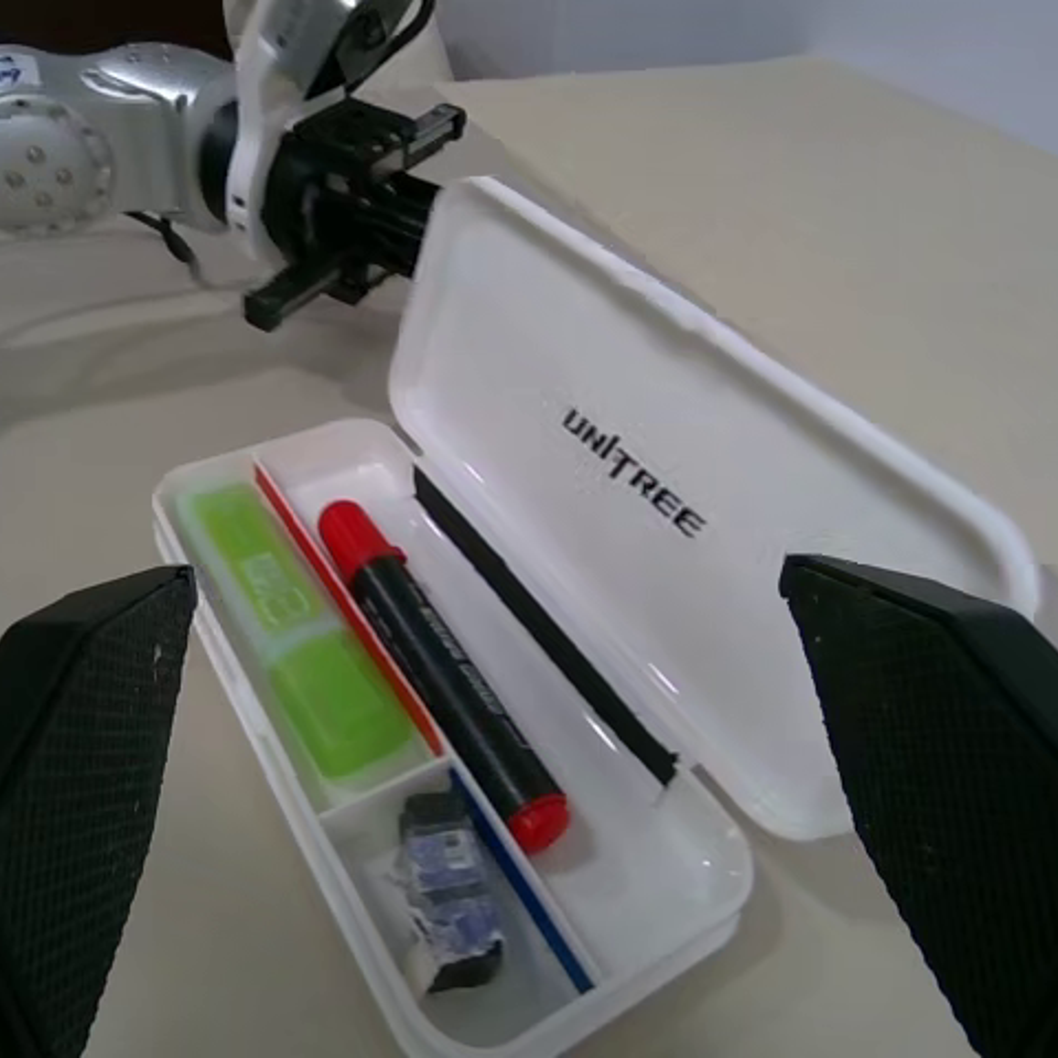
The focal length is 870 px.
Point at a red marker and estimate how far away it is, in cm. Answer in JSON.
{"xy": [525, 794], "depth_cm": 21.4}
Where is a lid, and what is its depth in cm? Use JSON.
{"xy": [642, 461], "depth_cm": 23.4}
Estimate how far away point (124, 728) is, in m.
0.079
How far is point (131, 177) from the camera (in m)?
0.321
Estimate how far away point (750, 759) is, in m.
0.210
